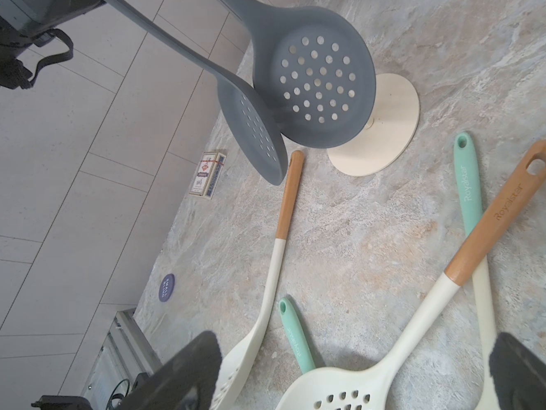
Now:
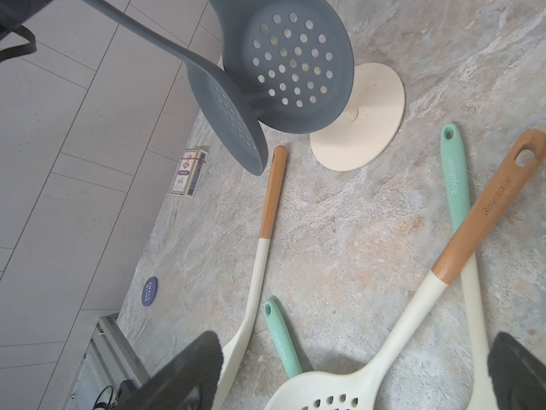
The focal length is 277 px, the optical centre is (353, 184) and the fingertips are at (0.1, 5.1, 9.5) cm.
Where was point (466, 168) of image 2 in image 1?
[478, 176]
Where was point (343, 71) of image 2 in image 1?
[364, 90]
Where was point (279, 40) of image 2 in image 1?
[306, 60]
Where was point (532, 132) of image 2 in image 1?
[543, 142]
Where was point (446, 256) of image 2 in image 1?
[458, 260]
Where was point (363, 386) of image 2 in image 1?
[375, 383]
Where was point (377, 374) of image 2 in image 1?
[389, 372]
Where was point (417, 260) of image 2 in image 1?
[430, 263]
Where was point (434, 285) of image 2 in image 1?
[446, 287]
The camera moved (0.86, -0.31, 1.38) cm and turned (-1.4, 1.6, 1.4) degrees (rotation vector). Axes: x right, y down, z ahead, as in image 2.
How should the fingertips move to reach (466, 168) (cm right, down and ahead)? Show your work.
In image 1: (478, 176)
Lens distortion: small
With the camera's turn undone = (478, 176) rotated by (1.4, -1.6, -1.4) degrees = (469, 166)
Disparity in x = 469 - 466 = 3 px, too small to triangulate
Depth by eye: about 25.8 cm
Right of the camera = (x - centre x) * depth / focal length = (466 - 353) * 25.8 / 277 = 10.5 cm
Down from the camera = (y - centre y) * depth / focal length = (168 - 184) * 25.8 / 277 = -1.5 cm
From the fingertips = (right, down, depth) - fingertips = (10.5, -1.5, 25.8) - (0.1, 5.1, 9.5) = (10.4, -6.6, 16.3) cm
Between the fingers? no
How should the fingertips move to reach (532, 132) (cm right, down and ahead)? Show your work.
In image 1: (543, 142)
Lens distortion: small
With the camera's turn undone = (543, 142) rotated by (1.4, -1.6, -1.4) degrees = (531, 131)
Disparity in x = 531 - 532 = -1 px, too small to triangulate
Depth by eye: about 20.1 cm
Right of the camera: about 13.1 cm
Down from the camera: about -3.6 cm
From the fingertips = (right, down, depth) - fingertips = (13.1, -3.6, 20.1) - (0.1, 5.1, 9.5) = (13.0, -8.7, 10.6) cm
Between the fingers? no
